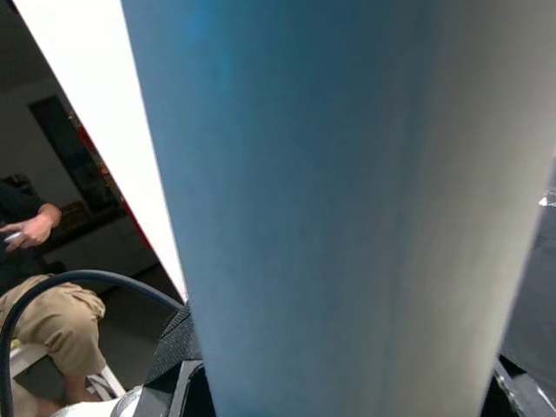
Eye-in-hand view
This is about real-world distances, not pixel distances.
(1) What's the length of the vector from point (x=279, y=291) to point (x=327, y=151)? Round it.
Solution: Roughly 1 in.
(2) Can you tell me whether point (x=327, y=151) or point (x=499, y=402) is closer to the camera?
Solution: Point (x=327, y=151).
(3) Is the separation between point (x=324, y=371) and the camera under 4.5 in? (yes/no)
Solution: Yes.
(4) how far point (x=499, y=402) from point (x=207, y=379)
Round it.
Solution: Roughly 2 in.
(5) What's the length of the vector from point (x=200, y=352) to point (x=324, y=371)? Round it.
Solution: Roughly 1 in.
(6) How far does the camera sit from point (x=279, y=291)? Round it.
Solution: Roughly 2 in.
